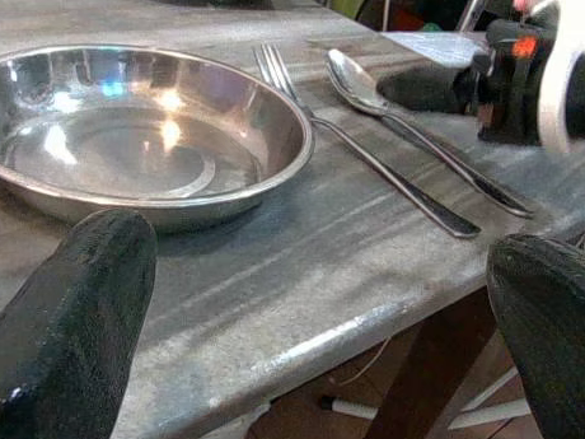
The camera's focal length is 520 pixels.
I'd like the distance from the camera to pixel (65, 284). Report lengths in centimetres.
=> 6.9 centimetres
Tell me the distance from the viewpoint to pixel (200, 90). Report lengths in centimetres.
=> 29.1 centimetres
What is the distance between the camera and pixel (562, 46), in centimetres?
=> 25.2 centimetres
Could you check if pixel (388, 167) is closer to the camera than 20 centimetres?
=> no
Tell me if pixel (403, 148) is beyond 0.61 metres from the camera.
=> no
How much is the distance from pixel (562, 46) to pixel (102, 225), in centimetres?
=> 24.8 centimetres
